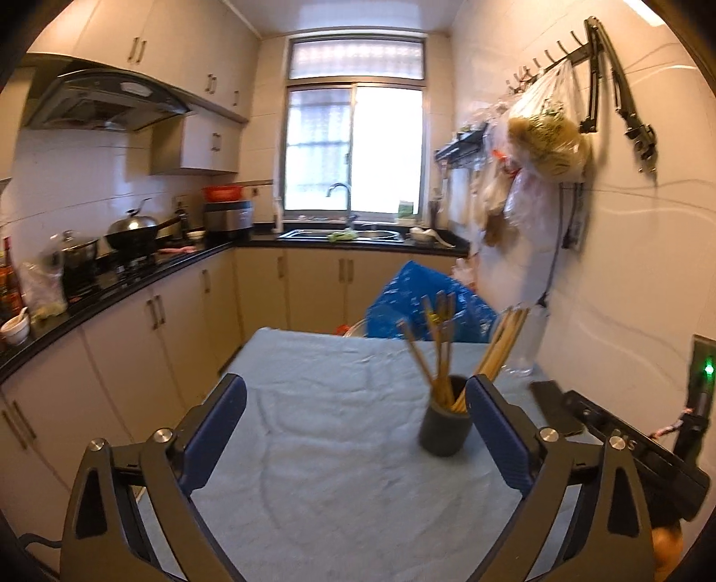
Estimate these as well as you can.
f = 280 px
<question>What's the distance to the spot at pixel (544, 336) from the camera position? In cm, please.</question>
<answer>70.7 centimeters</answer>
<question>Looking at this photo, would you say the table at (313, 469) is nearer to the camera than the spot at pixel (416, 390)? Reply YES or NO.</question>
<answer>YES</answer>
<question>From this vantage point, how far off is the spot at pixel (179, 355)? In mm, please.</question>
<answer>1106 millimeters</answer>
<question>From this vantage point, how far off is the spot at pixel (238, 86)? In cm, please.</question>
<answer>143.4 centimeters</answer>
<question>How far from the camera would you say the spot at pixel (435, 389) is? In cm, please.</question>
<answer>33.5 centimeters</answer>
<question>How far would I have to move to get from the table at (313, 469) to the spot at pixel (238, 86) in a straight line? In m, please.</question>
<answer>2.257 meters</answer>
